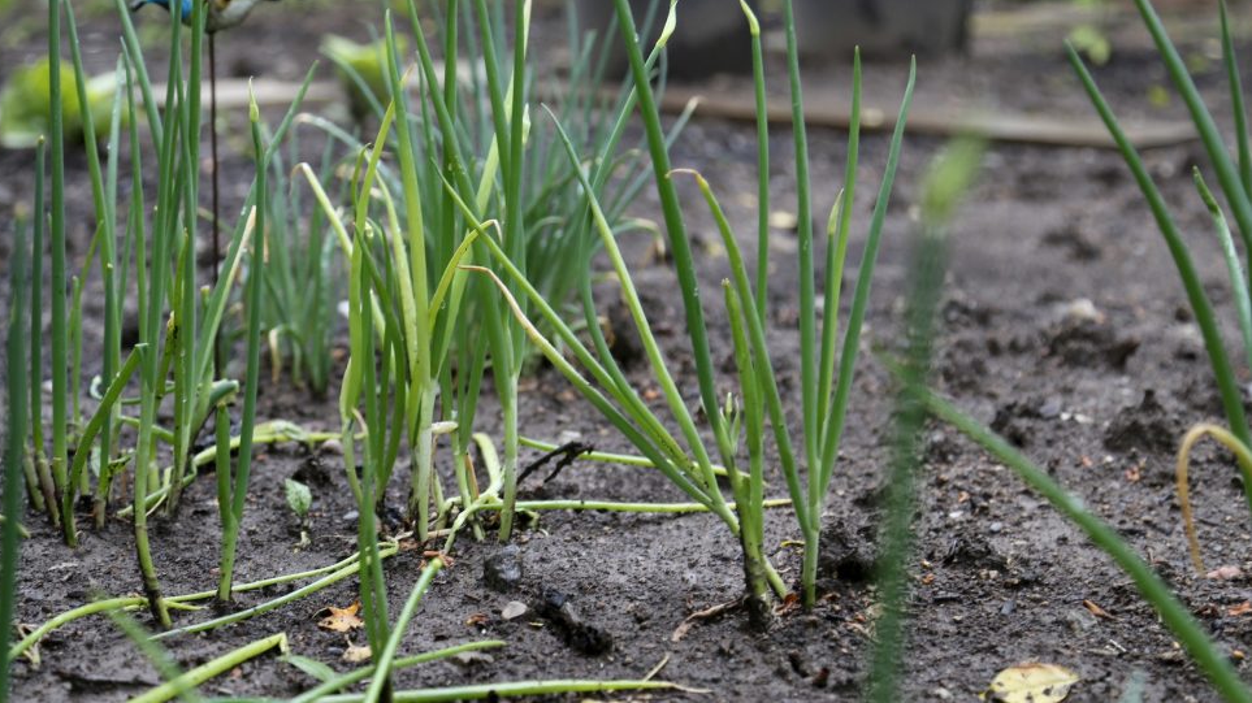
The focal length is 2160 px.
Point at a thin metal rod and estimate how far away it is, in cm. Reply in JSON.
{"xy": [213, 165], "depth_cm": 128.3}
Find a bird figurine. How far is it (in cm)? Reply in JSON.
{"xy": [217, 18], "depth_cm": 127.0}
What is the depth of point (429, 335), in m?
1.132
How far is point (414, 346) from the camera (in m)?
1.141
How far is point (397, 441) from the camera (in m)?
1.178
